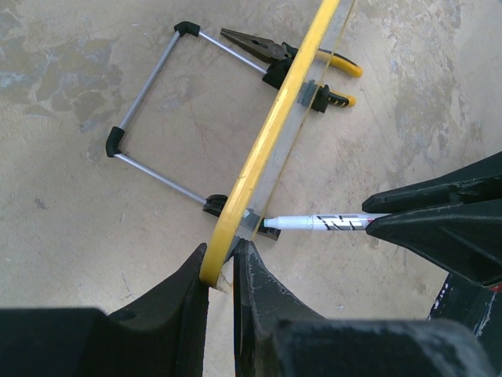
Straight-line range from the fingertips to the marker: 87 mm.
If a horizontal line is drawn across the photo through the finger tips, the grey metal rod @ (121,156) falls above it.
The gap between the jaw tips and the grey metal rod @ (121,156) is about 184 mm.
